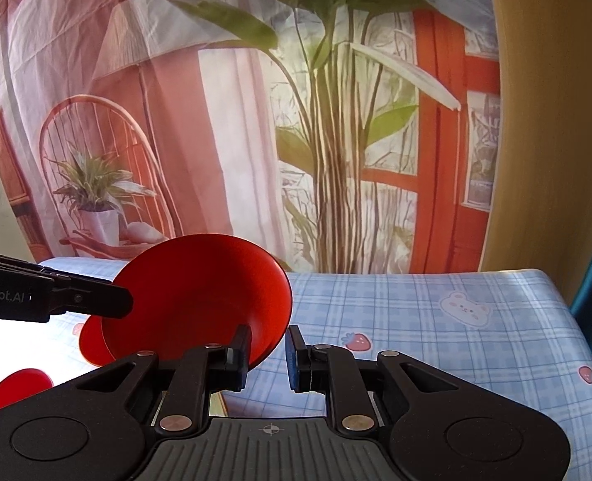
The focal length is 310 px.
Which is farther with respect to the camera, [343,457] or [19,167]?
[19,167]

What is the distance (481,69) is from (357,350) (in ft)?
1.173

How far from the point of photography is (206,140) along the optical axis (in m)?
0.444

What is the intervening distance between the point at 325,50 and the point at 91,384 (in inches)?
15.61

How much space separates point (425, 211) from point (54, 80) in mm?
731

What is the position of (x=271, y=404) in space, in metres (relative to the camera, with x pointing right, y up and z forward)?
(-0.019, -0.144, 0.248)

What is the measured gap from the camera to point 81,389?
56 mm

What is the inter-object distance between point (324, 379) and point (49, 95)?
738 mm

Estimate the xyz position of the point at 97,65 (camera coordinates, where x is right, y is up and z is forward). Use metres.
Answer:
(-0.340, 0.321, 0.406)

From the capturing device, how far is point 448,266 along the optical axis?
1.365 feet

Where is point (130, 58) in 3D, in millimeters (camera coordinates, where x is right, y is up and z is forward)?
(-257, 301, 388)

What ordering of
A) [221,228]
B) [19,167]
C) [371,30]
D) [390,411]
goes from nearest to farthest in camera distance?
[390,411], [371,30], [221,228], [19,167]

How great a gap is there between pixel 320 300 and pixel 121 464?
339 mm

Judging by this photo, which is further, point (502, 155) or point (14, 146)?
point (14, 146)

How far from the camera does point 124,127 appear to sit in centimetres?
46.2

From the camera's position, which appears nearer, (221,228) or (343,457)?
(343,457)

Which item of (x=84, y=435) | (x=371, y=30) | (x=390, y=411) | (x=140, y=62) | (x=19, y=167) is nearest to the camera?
(x=84, y=435)

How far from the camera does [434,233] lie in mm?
404

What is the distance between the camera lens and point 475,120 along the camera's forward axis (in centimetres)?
32.1

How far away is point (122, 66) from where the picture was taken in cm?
39.8

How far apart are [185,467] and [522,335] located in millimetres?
361

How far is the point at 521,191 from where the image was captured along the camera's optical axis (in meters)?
0.347

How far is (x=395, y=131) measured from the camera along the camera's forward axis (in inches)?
14.26
